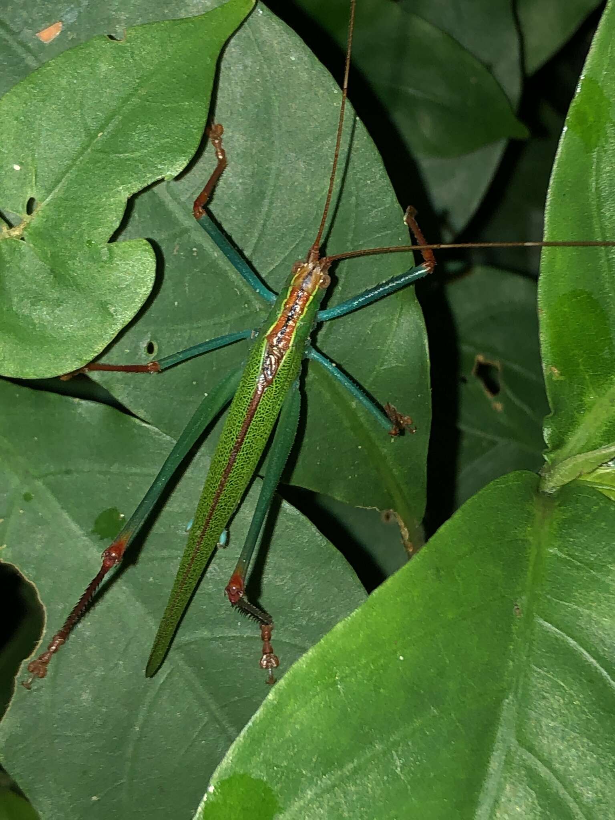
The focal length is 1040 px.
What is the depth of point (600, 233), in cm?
10.4
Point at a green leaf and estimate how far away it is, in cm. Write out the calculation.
Location: (272, 246)
Endpoints: (231, 41), (342, 500)
Size in pixels = √((342 - 231)² + (500 - 41)²) = 472 px
Real size ≈ 5.3 cm
Distance from the camera = focal length · real size / size in pixels = 1040 · 5.3 / 472 = 11.7 cm
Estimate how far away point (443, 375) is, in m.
0.161
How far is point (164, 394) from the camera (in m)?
0.118
